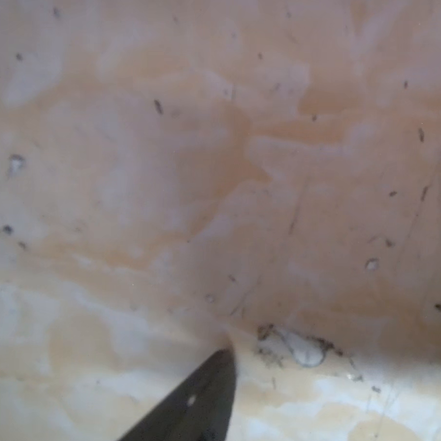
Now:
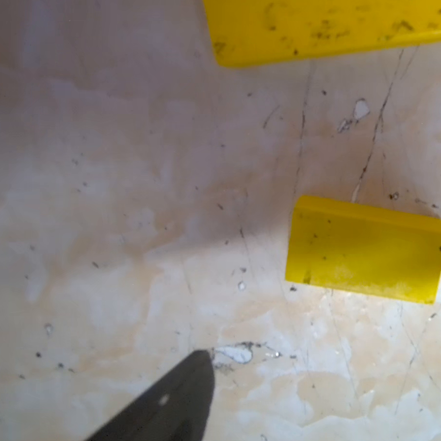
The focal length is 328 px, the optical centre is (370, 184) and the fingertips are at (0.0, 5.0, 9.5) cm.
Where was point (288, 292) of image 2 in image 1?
[431, 308]
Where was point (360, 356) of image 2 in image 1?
out of view
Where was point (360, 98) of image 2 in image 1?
out of view
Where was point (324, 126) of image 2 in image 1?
out of view
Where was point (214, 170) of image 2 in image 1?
out of view
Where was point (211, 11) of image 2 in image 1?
out of view
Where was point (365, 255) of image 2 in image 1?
out of view
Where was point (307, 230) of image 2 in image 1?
out of view
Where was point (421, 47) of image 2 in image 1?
out of view
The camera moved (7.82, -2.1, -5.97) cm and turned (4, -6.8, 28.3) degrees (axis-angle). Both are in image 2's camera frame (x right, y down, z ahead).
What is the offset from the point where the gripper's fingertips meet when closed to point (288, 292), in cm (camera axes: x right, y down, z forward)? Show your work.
Match in image 1: (431, 308)
Lens distortion: small
With the camera's turn undone = (431, 308) rotated by (-4, 6.8, -28.3) degrees = (535, 283)
Parallax in x = 535 - 288 = 247 px
Pixels from centre = 535 - 370 = 165 px
Depth = (focal length * move right - pixels from centre * move ahead) / parallax = (328 * 7.82 - 165 * (-5.97)) / 247 = (2564.96 - (-985.05)) / 247 = 3550.01 / 247 = 14.4 cm
Right of the camera ≈ -3.6 cm
Down from the camera ≈ 4.4 cm
From the fingertips = (right, down, depth) - fingertips = (-3.6, 4.4, 14.4) - (0.0, 5.0, 9.5) = (-3.6, -0.6, 4.9) cm
Would closing now pinch that exact spot? no
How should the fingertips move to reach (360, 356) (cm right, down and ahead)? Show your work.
Match in image 1: out of view, so can't triangulate
Depth by eye ≈ 15.4 cm
Right of the camera ≈ -0.5 cm
Down from the camera ≈ 7.6 cm
From the fingertips = (right, down, depth) - fingertips = (-0.5, 7.6, 15.4) - (0.0, 5.0, 9.5) = (-0.5, 2.6, 5.9) cm
Would closing now pinch that exact spot? no
